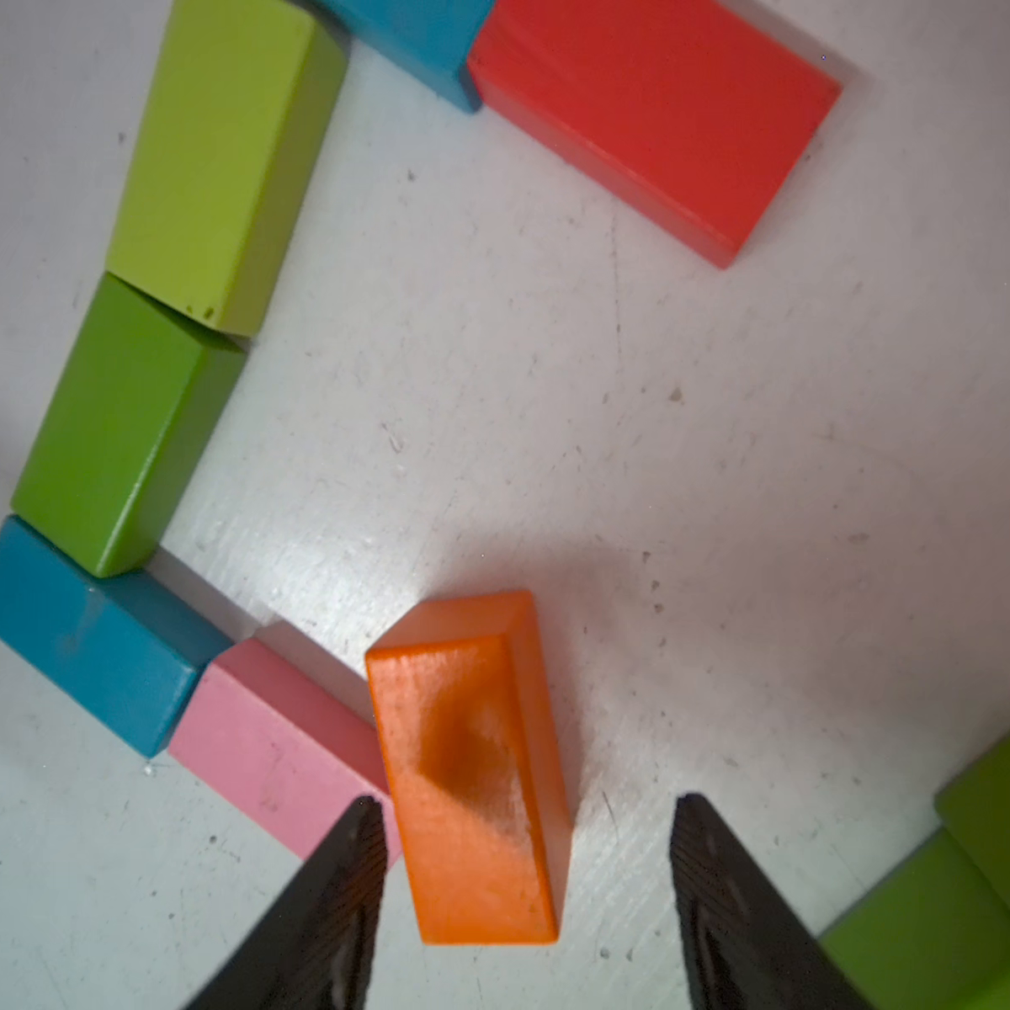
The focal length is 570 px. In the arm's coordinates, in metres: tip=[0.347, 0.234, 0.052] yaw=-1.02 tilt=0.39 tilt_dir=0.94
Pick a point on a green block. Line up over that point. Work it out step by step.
Green block: pixel (250, 61)
Spot straight below the gripper: (554, 758)
Gap right in the image ≈ -0.061 m
Gap up in the image ≈ 0.129 m
Image right, in the arm's axes = (cos(yaw), sin(yaw)) = (cos(-1.02), sin(-1.02)) = (0.523, -0.852)
Image up, in the arm's axes = (-sin(yaw), cos(yaw)) = (0.852, 0.523)
Move = gap right × image right + gap up × image up = -0.061 × (0.523, -0.852) + 0.129 × (0.852, 0.523) = (0.078, 0.119) m
Target = tip + move = (0.347, 0.234) + (0.078, 0.119) = (0.425, 0.353) m
Length of the move = √(0.078² + 0.119²) = 0.142 m
Lined up before the move (within 0.02 m)? 0.142 ≥ 0.02, so no
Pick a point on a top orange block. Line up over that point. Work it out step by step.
Top orange block: pixel (654, 89)
Spot straight below the gripper: (554, 758)
Gap right in the image ≈ 0.017 m
Gap up in the image ≈ 0.117 m
Image right, in the arm's axes = (cos(yaw), sin(yaw)) = (cos(-1.02), sin(-1.02)) = (0.523, -0.852)
Image up, in the arm's axes = (-sin(yaw), cos(yaw)) = (0.852, 0.523)
Move = gap right × image right + gap up × image up = 0.017 × (0.523, -0.852) + 0.117 × (0.852, 0.523) = (0.109, 0.047) m
Target = tip + move = (0.347, 0.234) + (0.109, 0.047) = (0.456, 0.281) m
Length of the move = √(0.109² + 0.047²) = 0.119 m
Lined up before the move (within 0.02 m)? 0.119 ≥ 0.02, so no
